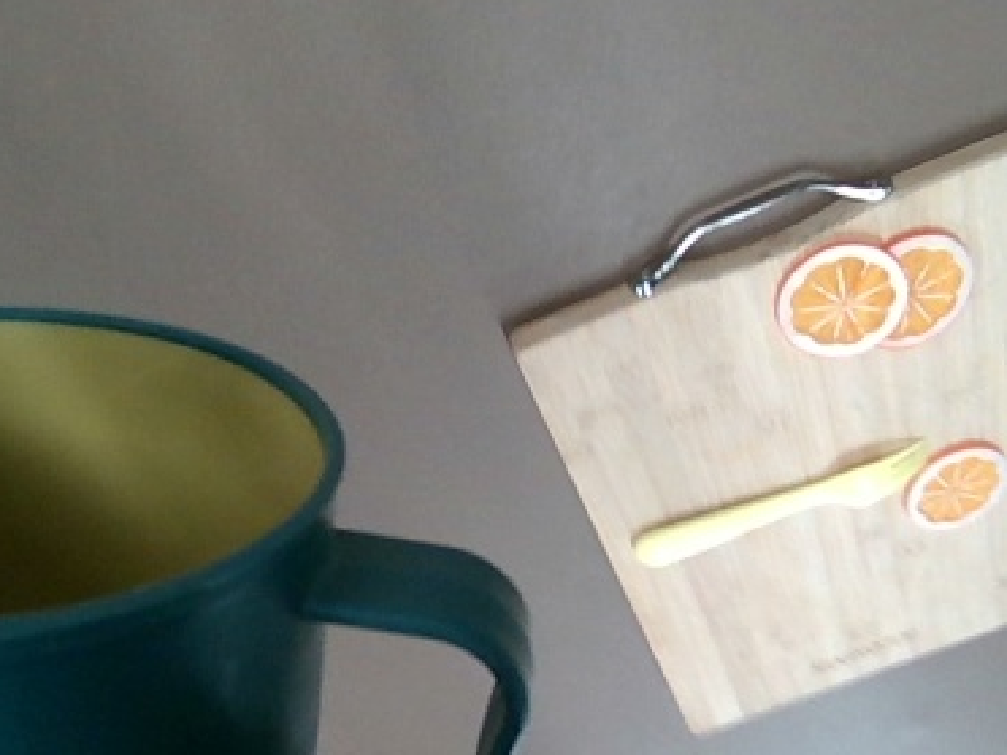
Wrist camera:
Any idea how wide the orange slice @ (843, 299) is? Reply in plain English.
roughly 5.8 cm

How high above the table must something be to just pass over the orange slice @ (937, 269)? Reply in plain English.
Its top is 2.1 cm up.

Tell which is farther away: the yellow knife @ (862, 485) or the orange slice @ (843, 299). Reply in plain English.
The yellow knife is more distant.

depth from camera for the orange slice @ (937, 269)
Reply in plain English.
The orange slice @ (937, 269) sits about 46.5 cm away.

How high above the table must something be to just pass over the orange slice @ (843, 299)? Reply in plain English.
Its top is 2.5 cm up.

